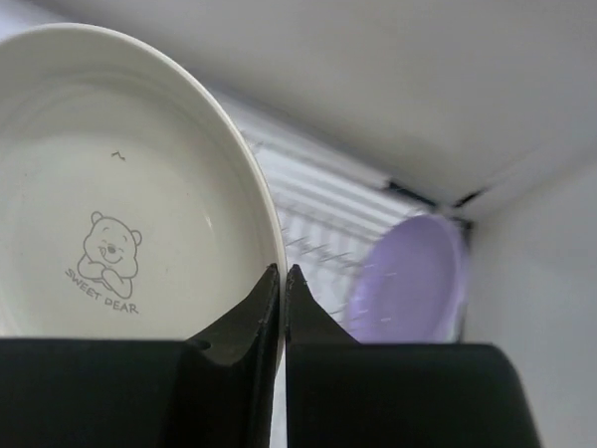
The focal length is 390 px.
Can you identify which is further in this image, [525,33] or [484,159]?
[484,159]

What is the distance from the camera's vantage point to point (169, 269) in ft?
0.628

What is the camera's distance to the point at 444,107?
561 millimetres

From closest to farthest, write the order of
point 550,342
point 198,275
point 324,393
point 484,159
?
1. point 324,393
2. point 198,275
3. point 550,342
4. point 484,159

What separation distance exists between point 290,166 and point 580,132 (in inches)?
16.25

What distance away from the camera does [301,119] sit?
0.657m

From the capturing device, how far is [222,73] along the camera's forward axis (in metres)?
0.622

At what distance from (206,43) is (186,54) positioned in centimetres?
4.7

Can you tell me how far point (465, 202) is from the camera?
2.348 ft

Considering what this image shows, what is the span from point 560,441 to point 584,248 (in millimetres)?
236

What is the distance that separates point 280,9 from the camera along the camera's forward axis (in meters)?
0.508

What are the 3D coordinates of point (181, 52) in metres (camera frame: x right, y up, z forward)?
(-0.182, 0.267, 0.609)

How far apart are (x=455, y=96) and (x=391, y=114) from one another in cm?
9.6

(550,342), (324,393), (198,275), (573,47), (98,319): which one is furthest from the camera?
(550,342)

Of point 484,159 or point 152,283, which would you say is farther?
point 484,159

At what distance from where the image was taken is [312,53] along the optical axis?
547 mm

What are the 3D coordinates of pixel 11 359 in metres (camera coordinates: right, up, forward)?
(-0.024, -0.011, 0.032)

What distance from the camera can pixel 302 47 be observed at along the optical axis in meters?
0.544

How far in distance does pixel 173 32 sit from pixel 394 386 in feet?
2.151

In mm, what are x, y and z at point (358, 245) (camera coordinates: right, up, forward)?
(93, -33, 604)

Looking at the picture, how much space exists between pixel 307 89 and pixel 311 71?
0.111 feet

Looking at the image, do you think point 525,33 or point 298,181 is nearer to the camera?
point 525,33

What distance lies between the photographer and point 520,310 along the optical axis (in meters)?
0.555
